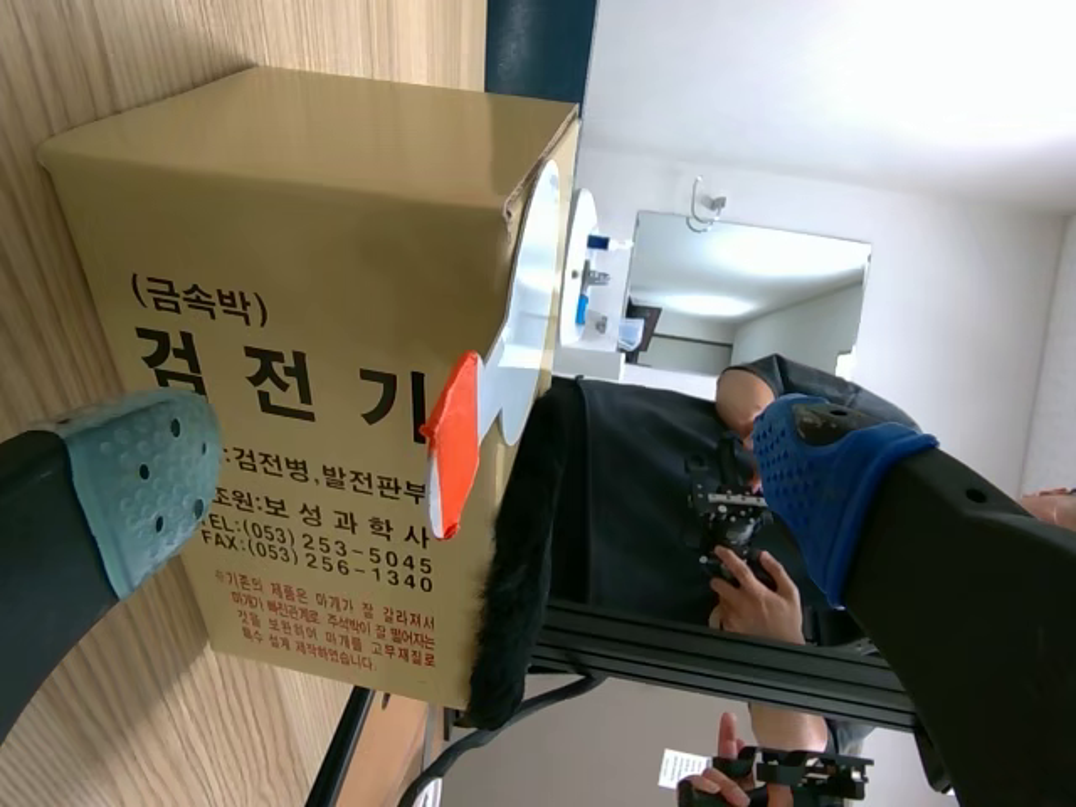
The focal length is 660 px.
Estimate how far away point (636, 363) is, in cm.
285.7
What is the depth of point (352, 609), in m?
0.203
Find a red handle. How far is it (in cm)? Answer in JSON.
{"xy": [449, 446], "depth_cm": 9.6}
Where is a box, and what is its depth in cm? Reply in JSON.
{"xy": [286, 337], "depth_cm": 14.8}
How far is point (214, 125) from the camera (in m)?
0.152
